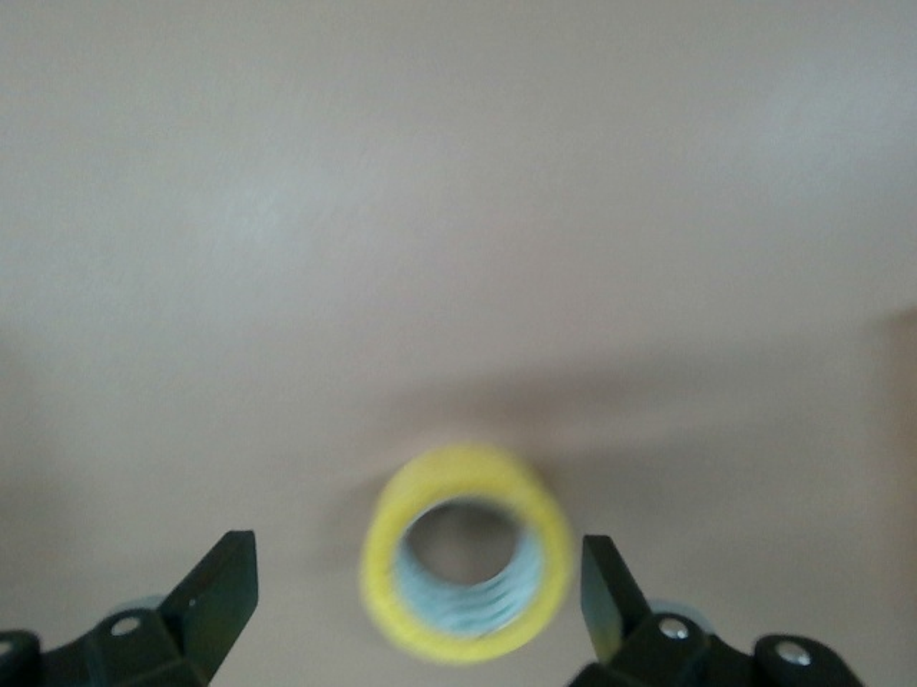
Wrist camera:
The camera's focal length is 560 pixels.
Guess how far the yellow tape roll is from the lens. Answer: The yellow tape roll sits about 303 mm away.
